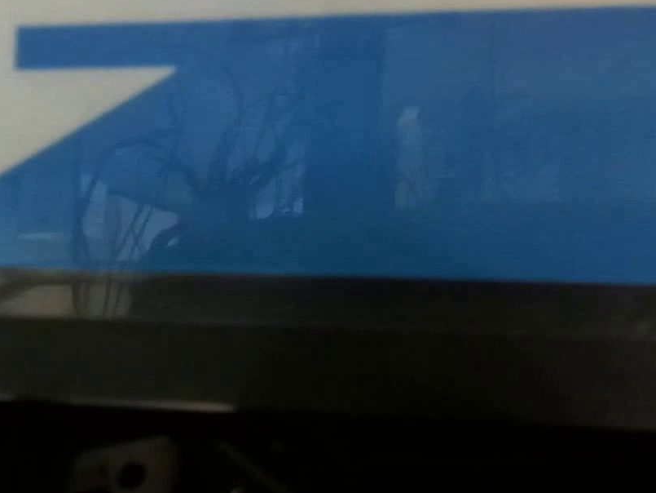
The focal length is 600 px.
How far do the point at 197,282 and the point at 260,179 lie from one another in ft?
0.06

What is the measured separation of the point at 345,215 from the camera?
0.09 m

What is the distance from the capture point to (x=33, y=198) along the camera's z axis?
0.09 metres

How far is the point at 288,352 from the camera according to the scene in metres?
0.09

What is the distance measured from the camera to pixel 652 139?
8.9 cm

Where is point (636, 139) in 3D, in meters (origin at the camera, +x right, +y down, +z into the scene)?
(0.044, -0.015, 0.089)

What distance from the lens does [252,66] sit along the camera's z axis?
0.299 ft

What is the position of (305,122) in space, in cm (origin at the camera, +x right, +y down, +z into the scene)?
(-0.4, -1.9, 9.1)

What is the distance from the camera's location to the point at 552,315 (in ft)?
0.30

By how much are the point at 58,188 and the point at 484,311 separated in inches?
2.71

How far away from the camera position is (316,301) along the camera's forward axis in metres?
0.09

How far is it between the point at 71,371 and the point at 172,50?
0.176 ft

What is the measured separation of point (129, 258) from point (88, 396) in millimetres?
23

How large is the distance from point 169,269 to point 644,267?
0.07 metres

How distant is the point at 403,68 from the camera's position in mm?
90

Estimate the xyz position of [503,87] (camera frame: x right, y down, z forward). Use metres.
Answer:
(0.025, -0.023, 0.090)

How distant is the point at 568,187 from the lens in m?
0.09

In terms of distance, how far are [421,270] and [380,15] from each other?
0.04m
